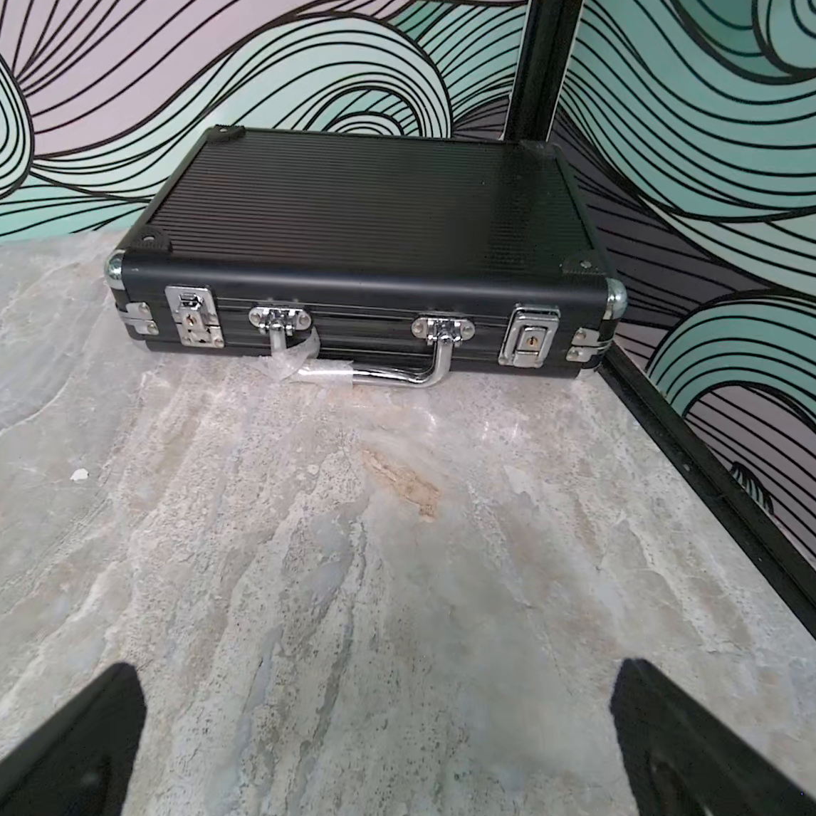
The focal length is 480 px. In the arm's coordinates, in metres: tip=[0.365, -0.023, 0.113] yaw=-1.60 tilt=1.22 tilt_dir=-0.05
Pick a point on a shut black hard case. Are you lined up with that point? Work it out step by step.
Shut black hard case: at (372, 207)
Spot straight below the gripper: (347, 786)
Offset right in the image: about 0.008 m
Offset up in the image: about 0.290 m
Image right, in the arm's axes = (cos(yaw), sin(yaw)) = (cos(-1.60), sin(-1.60)) = (-0.029, -1.000)
Image up, in the arm's axes = (-sin(yaw), cos(yaw)) = (1.000, -0.029)
Move = offset right * image right + offset up * image up = 0.008 * (-0.029, -1.000) + 0.290 * (1.000, -0.029) = (0.290, -0.016) m
New position = tip + move = (0.365, -0.023) + (0.290, -0.016) = (0.655, -0.039) m
Length of the move = sqrt(0.290^2 + (-0.016)^2) = 0.290 m
Lined up (within 0.02 m)? 0.290 >= 0.02, so no
